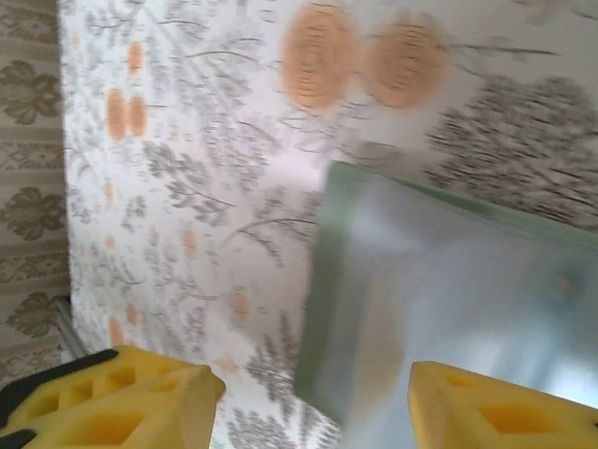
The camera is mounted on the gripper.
**Question:** pixel (x=570, y=324) vs pixel (x=207, y=213), which is further away
**Answer:** Pixel (x=207, y=213) is deeper.

**Question:** How far is the holder located at (x=459, y=301) from me, looking through this camera?
**Answer:** I'd say 12.6 centimeters.

**Question:** Need depth of pixel (x=96, y=91) from the camera.
**Answer:** Approximately 34.0 centimeters.

**Question:** I'm trying to tell which is farther from the camera, pixel (x=597, y=329) or pixel (x=379, y=413).
**Answer:** It's pixel (x=379, y=413).

**Question:** Give me the range from the camera to pixel (x=506, y=90).
**Answer:** 11.0 centimeters.

**Question:** From pixel (x=96, y=91), how far is the holder located at (x=459, y=301)?
**Answer:** Around 33.6 centimeters.

**Question:** From this vantage point, how far off is pixel (x=300, y=287)?
**Answer:** 18.2 centimeters.

